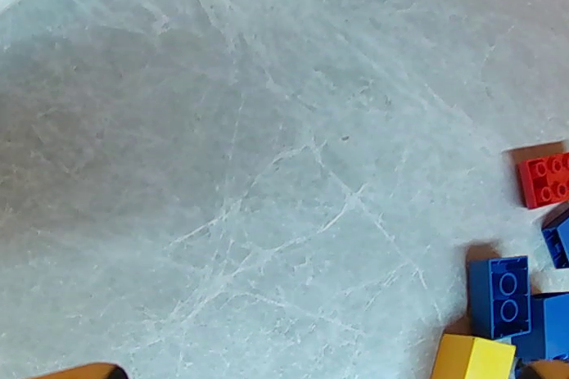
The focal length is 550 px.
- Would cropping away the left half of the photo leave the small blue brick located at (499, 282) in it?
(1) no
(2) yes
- 2
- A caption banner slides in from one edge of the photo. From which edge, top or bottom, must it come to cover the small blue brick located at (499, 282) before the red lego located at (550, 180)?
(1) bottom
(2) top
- 1
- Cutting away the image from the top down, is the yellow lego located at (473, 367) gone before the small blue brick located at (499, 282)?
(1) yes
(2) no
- 2
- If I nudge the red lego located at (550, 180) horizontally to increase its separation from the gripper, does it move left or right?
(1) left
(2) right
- 2
